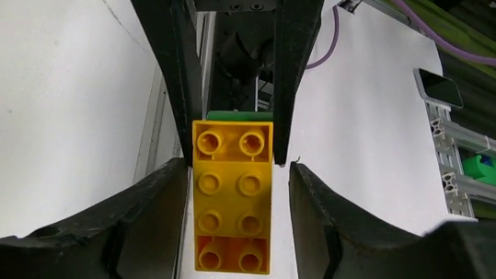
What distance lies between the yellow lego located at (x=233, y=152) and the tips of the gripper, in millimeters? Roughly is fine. 10 mm
